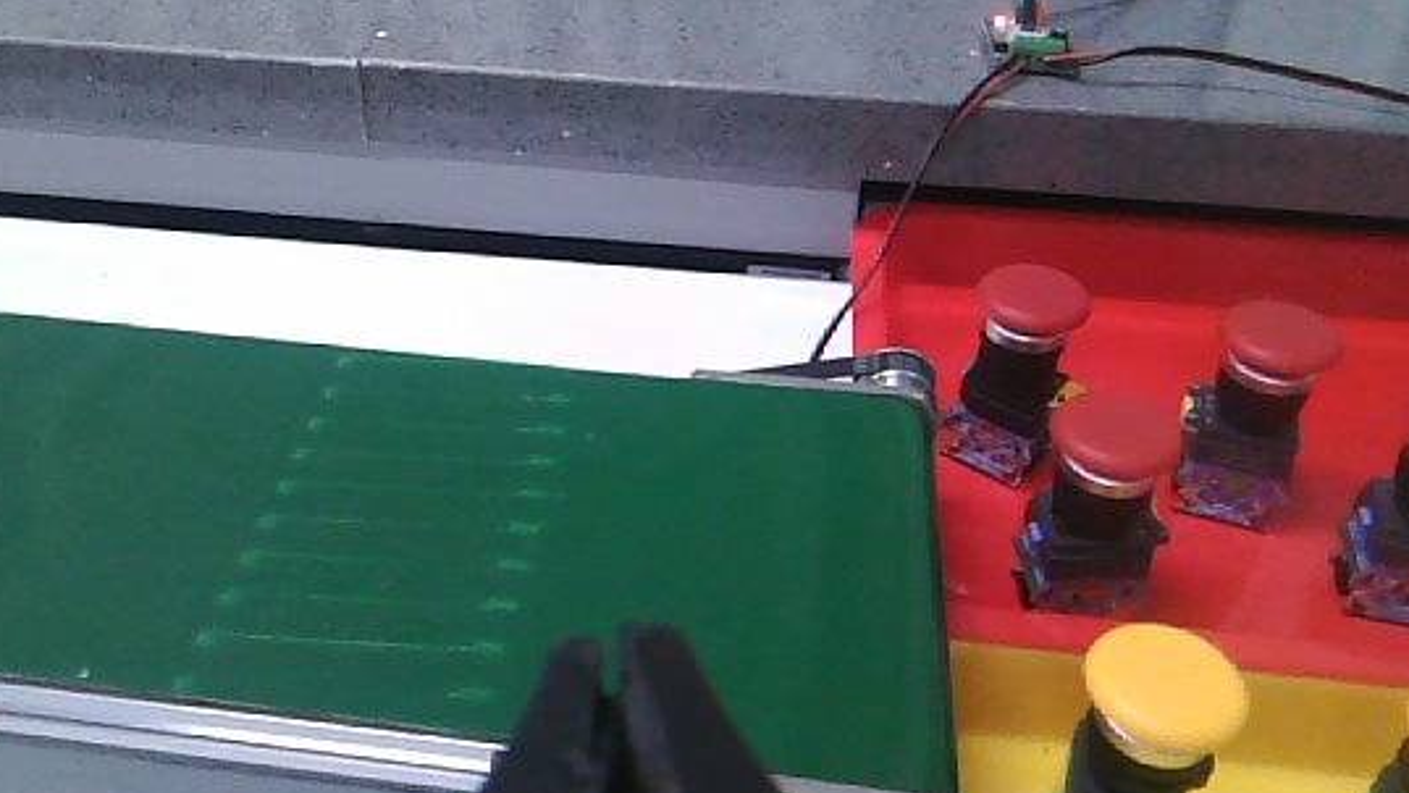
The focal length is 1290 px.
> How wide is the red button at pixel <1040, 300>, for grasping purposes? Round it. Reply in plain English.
The breadth of the red button at pixel <1040, 300> is about 4 cm.
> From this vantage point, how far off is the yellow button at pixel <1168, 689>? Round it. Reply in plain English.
The range from the camera to the yellow button at pixel <1168, 689> is 31 cm.
